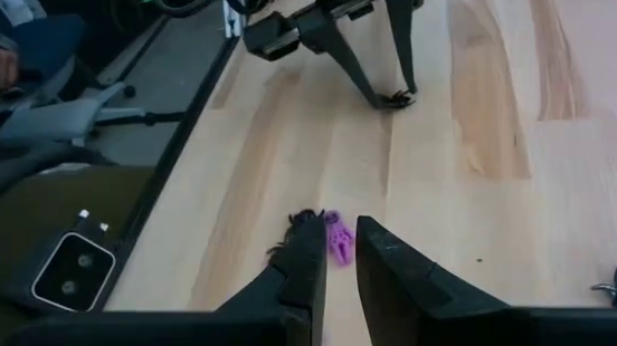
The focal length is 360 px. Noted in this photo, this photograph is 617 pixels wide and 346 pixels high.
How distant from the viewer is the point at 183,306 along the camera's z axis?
23.1cm

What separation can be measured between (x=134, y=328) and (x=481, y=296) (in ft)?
0.182

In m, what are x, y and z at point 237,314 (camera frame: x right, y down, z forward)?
(-0.007, 0.014, 0.036)

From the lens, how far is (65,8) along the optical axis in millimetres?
2086

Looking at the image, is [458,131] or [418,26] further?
[418,26]

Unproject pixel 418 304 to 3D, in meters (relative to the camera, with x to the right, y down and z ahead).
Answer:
(0.019, 0.023, 0.062)

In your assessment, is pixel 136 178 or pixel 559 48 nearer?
pixel 559 48

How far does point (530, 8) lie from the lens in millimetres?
316

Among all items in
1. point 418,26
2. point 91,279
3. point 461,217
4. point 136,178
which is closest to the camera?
point 461,217

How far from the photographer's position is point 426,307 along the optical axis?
0.060 metres

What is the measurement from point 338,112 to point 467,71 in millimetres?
108

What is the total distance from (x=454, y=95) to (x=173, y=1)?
1.477 feet

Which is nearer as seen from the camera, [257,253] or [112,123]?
[257,253]

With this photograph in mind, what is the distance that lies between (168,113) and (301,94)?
6.054 feet

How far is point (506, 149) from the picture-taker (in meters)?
0.236

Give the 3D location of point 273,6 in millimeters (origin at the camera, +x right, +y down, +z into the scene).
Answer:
(-44, -211, 461)

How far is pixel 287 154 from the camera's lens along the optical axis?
0.289 metres

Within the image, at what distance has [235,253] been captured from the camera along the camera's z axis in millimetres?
245

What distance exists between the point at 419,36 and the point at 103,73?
2.645 meters

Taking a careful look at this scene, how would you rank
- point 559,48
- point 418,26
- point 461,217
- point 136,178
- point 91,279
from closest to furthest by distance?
point 461,217 → point 91,279 → point 559,48 → point 136,178 → point 418,26

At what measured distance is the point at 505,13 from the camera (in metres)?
0.322

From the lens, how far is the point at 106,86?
2.327 meters

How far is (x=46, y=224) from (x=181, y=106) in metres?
1.867
